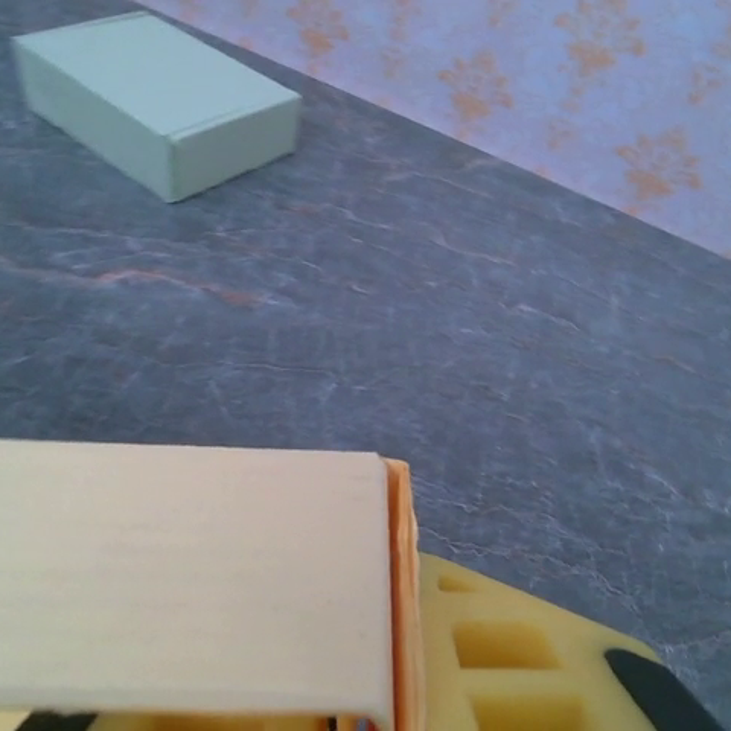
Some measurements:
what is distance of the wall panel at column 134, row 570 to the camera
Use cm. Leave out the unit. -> 6.1
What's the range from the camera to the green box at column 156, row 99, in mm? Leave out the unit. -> 343
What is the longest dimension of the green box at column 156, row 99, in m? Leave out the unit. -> 0.166
